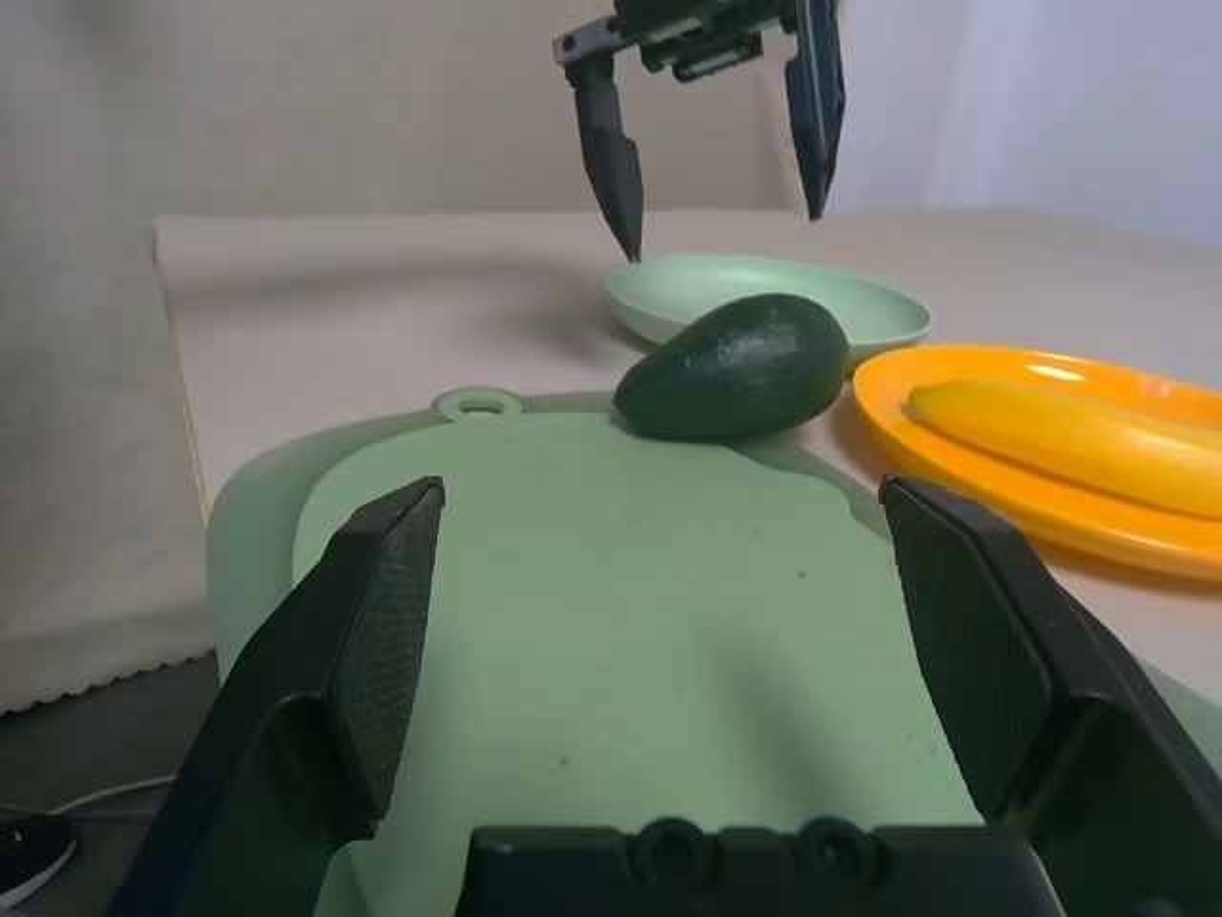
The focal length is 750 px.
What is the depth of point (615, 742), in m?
0.158
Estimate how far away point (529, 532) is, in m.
0.225
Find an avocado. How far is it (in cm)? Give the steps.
Location: (757, 367)
Opposite edges: (637, 427), (838, 326)
Size in pixels = √((838 − 637)² + (427 − 326)²) = 225 px
Physical size ≈ 9.0 cm
Distance from the camera = focal length × physical size ÷ size in pixels = 750 × 9.0 ÷ 225 = 30.0 cm
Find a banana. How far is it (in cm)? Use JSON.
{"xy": [1142, 457], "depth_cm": 26.5}
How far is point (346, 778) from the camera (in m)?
0.083
